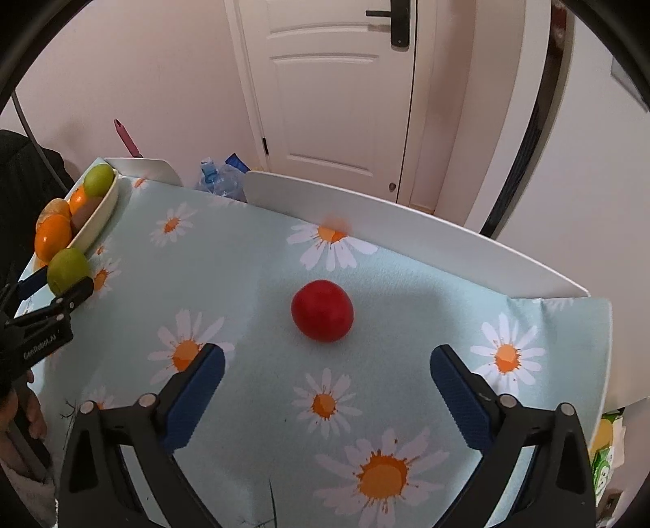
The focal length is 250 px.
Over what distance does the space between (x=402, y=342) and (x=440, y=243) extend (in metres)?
0.062

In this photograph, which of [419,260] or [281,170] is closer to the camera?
[419,260]

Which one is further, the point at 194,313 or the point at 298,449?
the point at 194,313

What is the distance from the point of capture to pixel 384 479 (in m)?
0.091

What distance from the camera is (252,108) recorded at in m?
1.022

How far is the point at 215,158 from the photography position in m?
1.030

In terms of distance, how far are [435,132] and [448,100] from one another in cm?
15.3

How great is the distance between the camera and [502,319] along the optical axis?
0.426 feet

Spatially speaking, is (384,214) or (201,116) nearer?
(384,214)

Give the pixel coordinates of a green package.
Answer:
(605, 459)

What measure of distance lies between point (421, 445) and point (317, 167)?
130.1cm

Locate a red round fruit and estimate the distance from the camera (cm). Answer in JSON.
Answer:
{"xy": [322, 311], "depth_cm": 12.0}

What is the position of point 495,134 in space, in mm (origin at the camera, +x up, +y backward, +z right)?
(111, -137, 132)

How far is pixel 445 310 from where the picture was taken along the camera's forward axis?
13.8cm

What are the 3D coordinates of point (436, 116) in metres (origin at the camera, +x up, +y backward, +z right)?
(0.597, -0.720, 0.413)

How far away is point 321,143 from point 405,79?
52.7 cm

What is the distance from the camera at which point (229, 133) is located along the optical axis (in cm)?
102.7

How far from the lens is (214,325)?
5.66 inches

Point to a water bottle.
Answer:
(219, 181)

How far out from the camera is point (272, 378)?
0.125 metres
